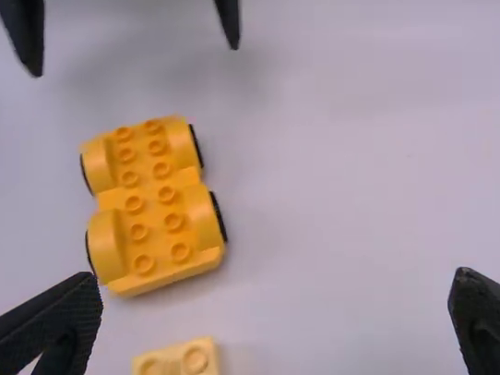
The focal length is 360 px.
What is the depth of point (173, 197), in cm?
17.4
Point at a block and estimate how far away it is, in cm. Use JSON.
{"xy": [177, 358], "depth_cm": 13.6}
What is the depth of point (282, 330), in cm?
16.1
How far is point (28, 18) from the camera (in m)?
0.165
